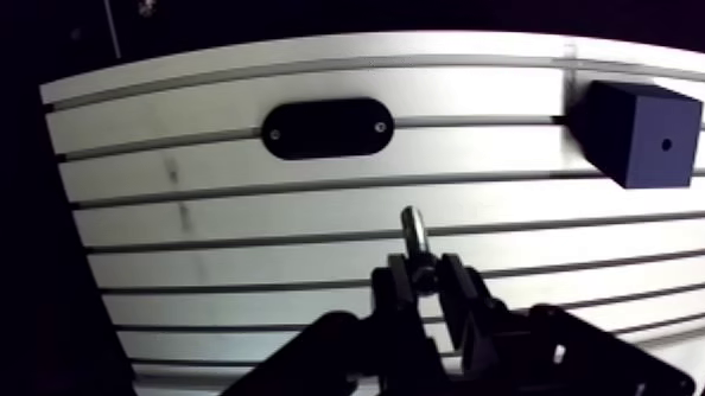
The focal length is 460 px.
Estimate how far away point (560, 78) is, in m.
0.33
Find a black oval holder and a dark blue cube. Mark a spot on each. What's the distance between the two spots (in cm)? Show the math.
Black oval holder: pixel (328, 128), depth ≈ 34.7 cm
Dark blue cube: pixel (640, 134), depth ≈ 28.3 cm
Gap across the image ≈ 23.4 cm
Depth gap = 34.7 − 28.3 = 6.4 cm
Distance = √(gap across the image² + depth gap²) = √(23.4² + 6.4²) = 24.3 cm
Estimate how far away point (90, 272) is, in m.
0.43
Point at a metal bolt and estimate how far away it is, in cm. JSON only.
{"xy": [414, 234], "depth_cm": 19.0}
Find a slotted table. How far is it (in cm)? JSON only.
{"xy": [258, 237], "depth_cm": 41.1}
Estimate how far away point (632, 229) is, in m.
0.40
